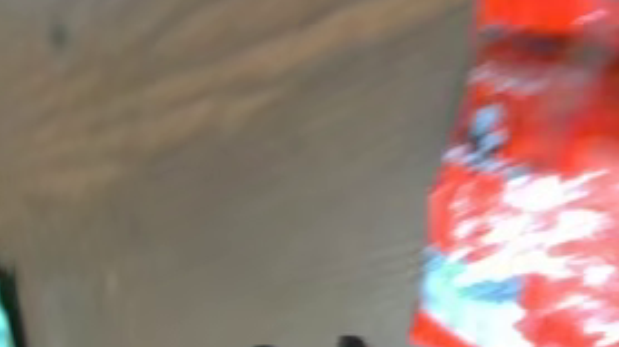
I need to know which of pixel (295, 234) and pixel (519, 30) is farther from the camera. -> pixel (295, 234)
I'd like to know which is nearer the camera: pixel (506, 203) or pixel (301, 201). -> pixel (506, 203)
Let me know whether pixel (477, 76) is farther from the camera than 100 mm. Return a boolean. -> true
